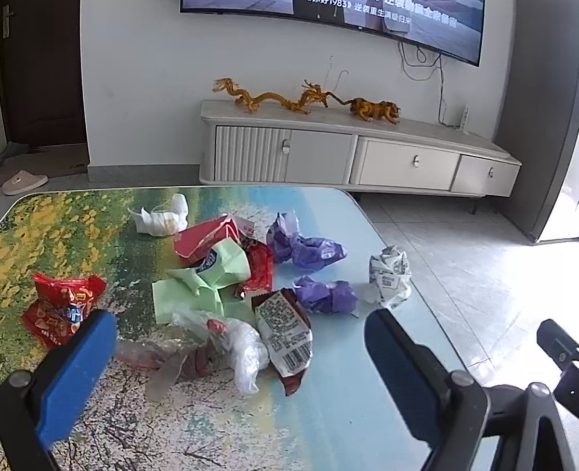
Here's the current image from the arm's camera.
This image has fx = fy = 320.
the point at [389, 23] distance from viewpoint ... 1.2 metres.
deeper of the point at [165, 415] and the point at [400, 98] ... The point at [400, 98].
the point at [501, 89] depth (from camera) ... 1.6 metres.
camera-to-point at [220, 178] distance ... 1.2 metres.
the point at [379, 143] depth estimate ... 1.3 metres.
